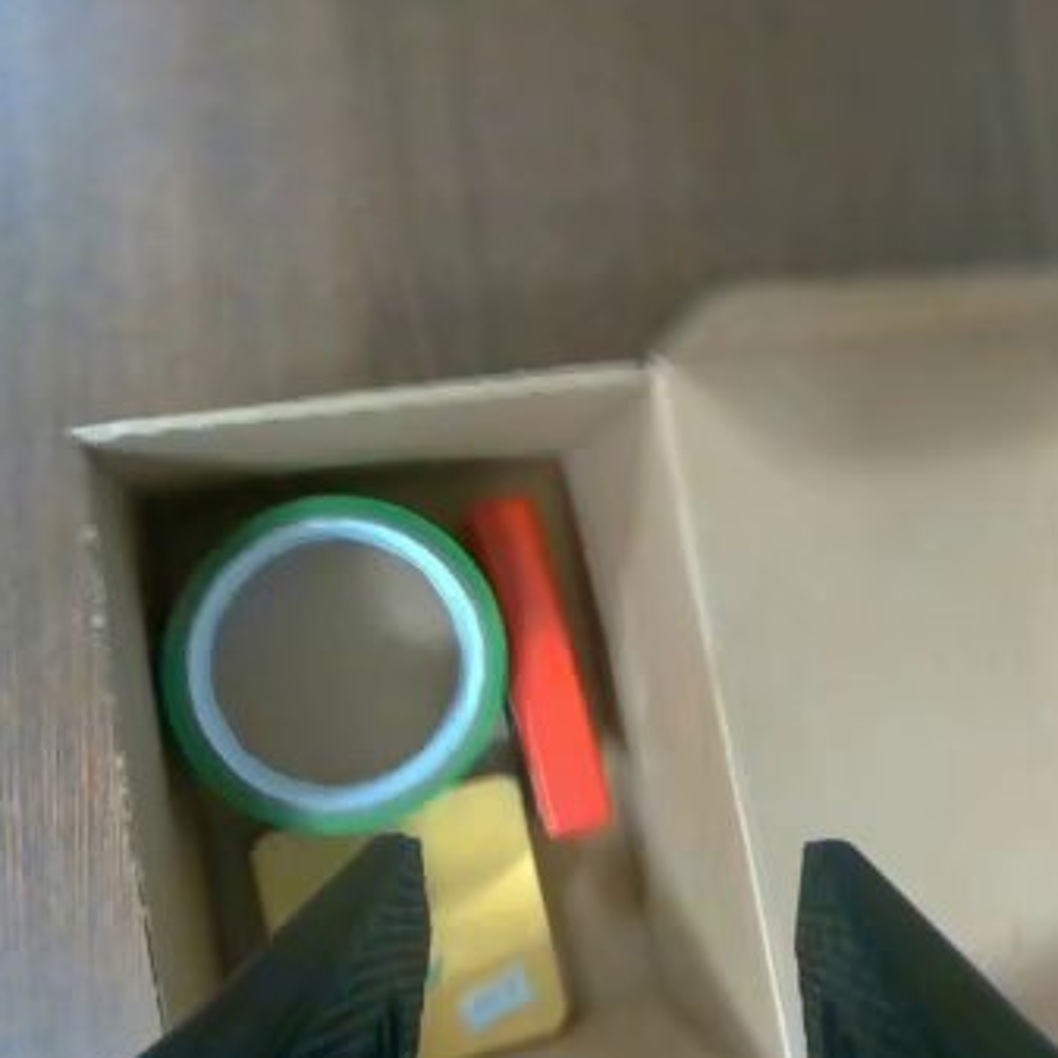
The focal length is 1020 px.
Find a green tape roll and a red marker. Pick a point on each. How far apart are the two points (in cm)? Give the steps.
Green tape roll: at (315, 808), depth ≈ 26.8 cm
Red marker: at (550, 701), depth ≈ 30.0 cm
Difference across the image ≈ 6.4 cm
Depth difference = 30.0 - 26.8 = 3.2 cm
Distance = √(difference across the image² + depth difference²) = √(6.4² + 3.2²) = 7.2 cm
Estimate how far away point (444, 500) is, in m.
0.33
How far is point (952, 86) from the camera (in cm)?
41.7
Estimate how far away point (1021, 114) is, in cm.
42.5
